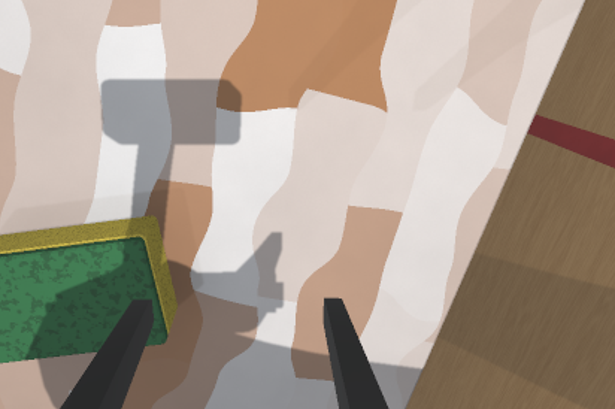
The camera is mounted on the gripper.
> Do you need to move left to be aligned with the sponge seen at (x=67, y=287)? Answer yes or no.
yes
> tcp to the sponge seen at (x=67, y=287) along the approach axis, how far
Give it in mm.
73
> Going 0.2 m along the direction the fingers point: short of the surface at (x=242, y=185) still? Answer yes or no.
no
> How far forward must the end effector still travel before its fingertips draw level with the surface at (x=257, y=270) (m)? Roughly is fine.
0.11
